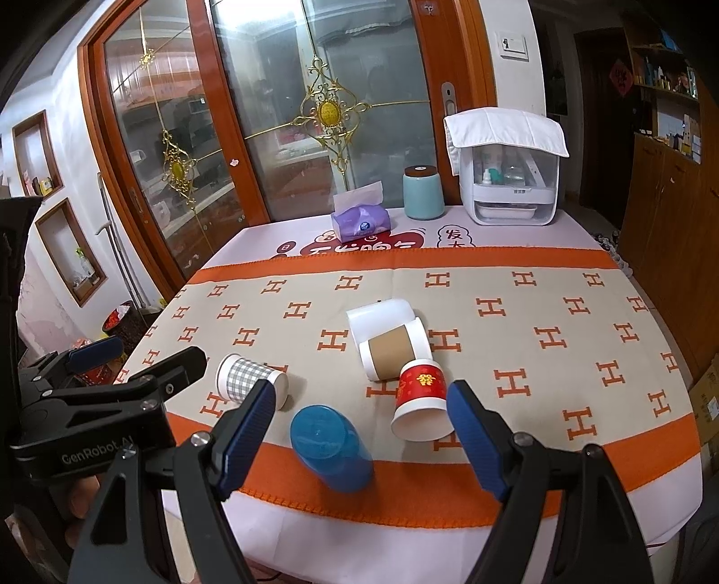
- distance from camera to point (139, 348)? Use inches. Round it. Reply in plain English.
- The estimated depth of point (139, 348) from the camera is 20 in.
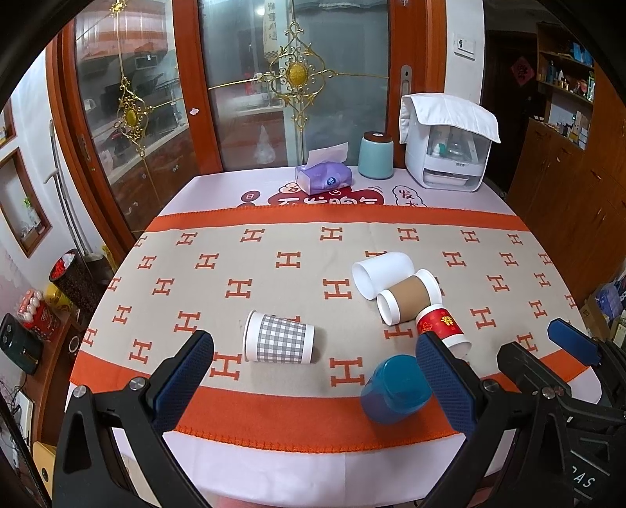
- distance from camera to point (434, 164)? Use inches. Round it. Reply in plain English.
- The estimated depth of point (434, 164) from the camera is 23 in.
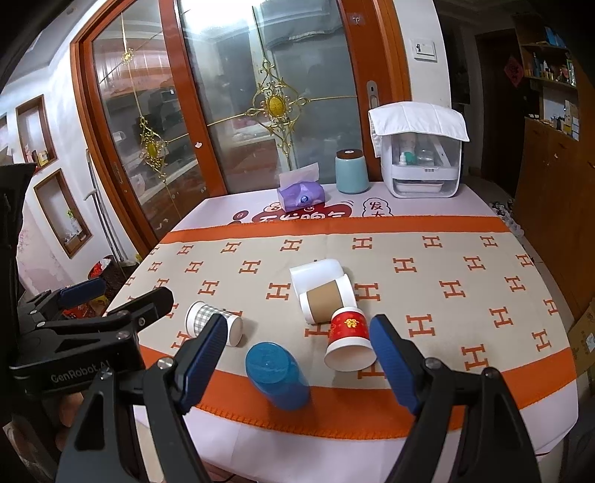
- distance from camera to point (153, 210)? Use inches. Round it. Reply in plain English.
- The estimated depth of point (153, 210) from the camera is 48 in.
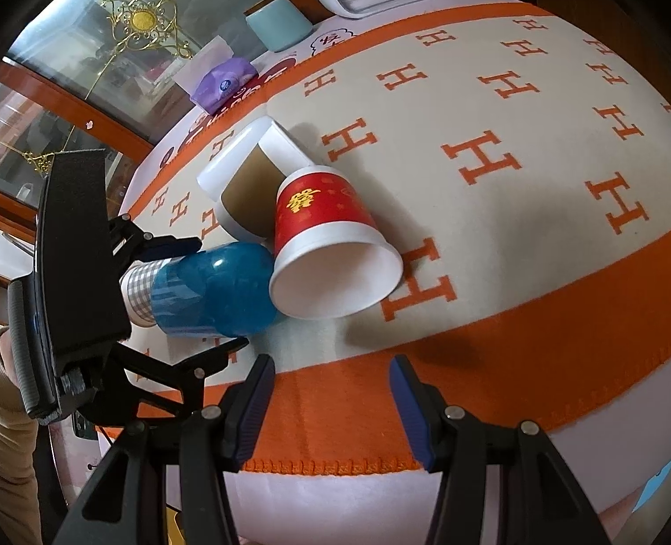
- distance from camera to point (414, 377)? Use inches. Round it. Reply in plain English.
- The estimated depth of point (414, 377) from the camera is 4 in.
